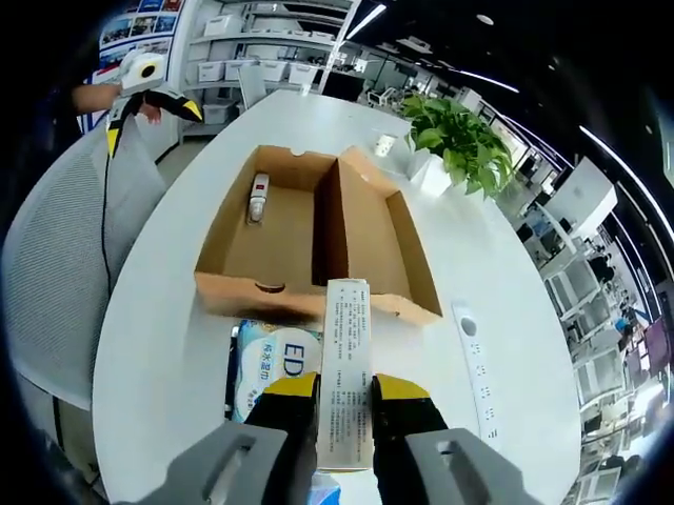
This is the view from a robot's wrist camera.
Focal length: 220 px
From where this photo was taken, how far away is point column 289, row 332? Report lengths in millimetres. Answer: approximately 197 millimetres
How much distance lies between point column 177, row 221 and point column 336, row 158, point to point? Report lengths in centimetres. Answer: approximately 30.9 centimetres
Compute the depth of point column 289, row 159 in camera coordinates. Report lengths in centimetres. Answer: approximately 36.7 centimetres
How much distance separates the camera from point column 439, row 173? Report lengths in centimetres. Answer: approximately 55.1 centimetres
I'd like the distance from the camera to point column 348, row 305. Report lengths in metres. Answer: approximately 0.132 metres
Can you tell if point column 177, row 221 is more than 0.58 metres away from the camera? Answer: no
